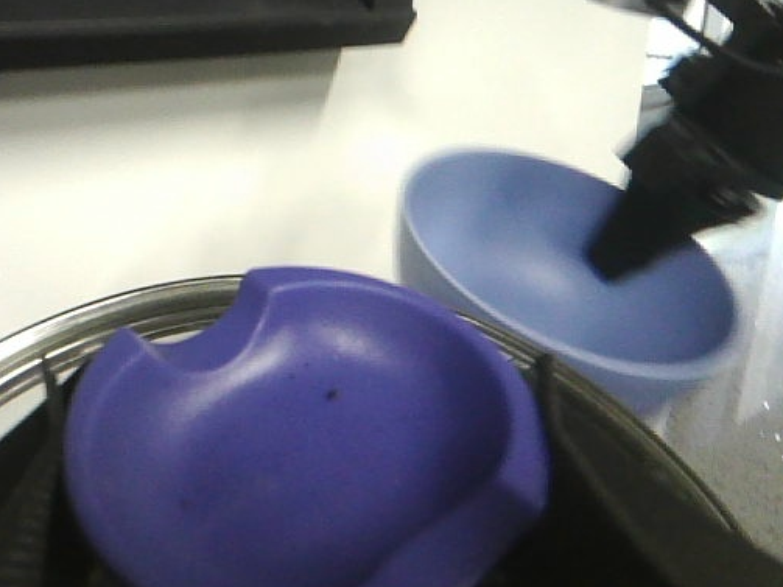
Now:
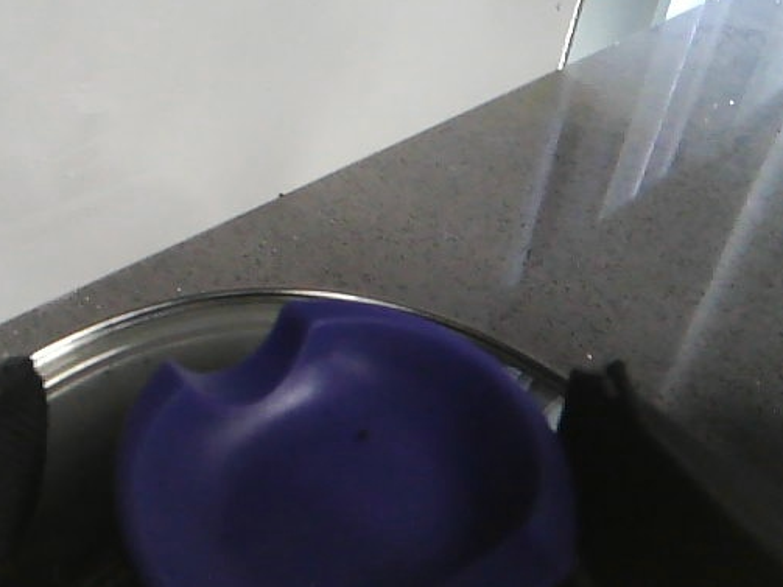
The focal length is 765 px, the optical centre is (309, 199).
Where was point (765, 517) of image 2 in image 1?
on the gripper
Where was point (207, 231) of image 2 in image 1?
hidden
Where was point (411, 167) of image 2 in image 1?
hidden
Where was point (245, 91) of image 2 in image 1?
hidden
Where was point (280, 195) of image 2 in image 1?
hidden
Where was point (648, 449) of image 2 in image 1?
on the gripper
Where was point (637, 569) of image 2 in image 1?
on the gripper
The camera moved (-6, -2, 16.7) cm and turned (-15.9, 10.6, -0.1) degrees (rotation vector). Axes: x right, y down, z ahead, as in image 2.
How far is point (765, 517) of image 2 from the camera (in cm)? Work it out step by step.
In image 1: it moves with the camera, so can't triangulate
Depth by eye ~ 7.3 cm
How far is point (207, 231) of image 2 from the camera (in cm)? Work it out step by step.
In image 1: hidden, so can't triangulate
Depth by eye ~ 46.9 cm
